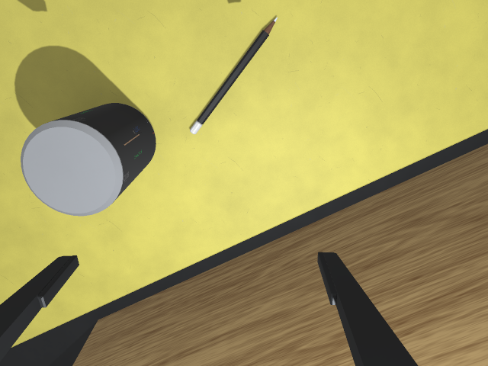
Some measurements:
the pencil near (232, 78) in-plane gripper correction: Right: 0.004 metres, then up: 0.052 metres
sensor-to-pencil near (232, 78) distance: 0.322 metres
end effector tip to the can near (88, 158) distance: 0.147 metres
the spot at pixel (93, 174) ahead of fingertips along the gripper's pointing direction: 0.112 metres
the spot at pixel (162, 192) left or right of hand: Left
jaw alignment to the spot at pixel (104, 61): Left: 0.118 metres, then up: 0.067 metres
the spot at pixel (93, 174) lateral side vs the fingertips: Left
